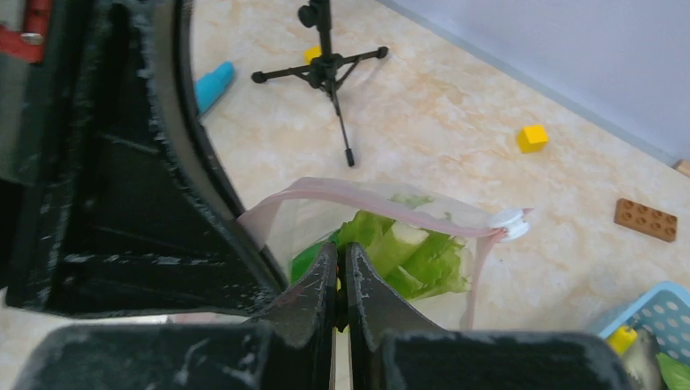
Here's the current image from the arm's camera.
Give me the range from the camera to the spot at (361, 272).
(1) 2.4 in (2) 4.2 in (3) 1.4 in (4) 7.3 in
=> 2
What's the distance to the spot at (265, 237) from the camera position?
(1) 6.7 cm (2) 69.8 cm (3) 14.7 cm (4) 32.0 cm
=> 3
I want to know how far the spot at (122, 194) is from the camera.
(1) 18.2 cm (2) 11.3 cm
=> 2
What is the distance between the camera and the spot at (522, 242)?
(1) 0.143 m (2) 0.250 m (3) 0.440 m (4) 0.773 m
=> 3
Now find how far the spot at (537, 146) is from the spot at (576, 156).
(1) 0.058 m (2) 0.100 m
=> 1
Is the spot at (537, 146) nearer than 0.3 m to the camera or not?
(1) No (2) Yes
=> 1
